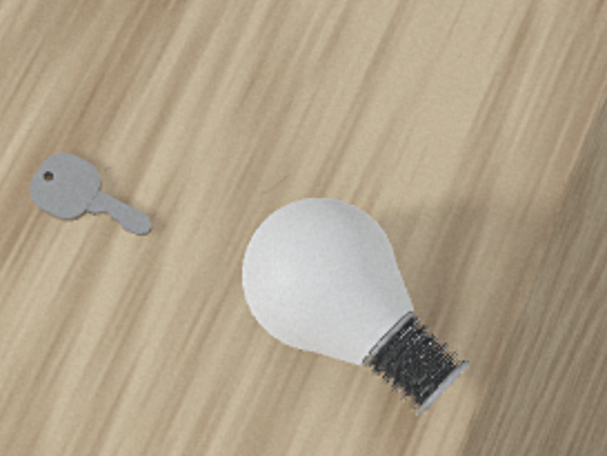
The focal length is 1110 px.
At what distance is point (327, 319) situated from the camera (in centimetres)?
36.1

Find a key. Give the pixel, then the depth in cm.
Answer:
(81, 194), 41.3 cm

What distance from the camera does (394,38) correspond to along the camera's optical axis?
1.472 feet

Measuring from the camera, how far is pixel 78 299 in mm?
402

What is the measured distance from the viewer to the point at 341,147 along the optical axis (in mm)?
430

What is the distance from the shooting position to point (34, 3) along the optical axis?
0.446 metres

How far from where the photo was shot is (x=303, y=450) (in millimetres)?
387

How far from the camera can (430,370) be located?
0.365 m

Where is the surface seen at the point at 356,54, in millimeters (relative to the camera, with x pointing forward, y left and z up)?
(445, -20, 67)

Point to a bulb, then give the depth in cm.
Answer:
(343,296), 35.9 cm

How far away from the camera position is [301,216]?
367 mm
